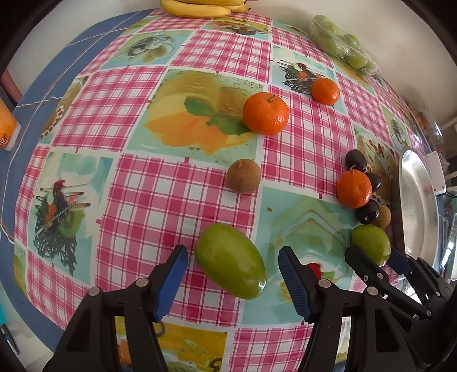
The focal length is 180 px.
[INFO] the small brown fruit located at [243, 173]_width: 24 mm
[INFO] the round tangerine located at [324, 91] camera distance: 152 mm
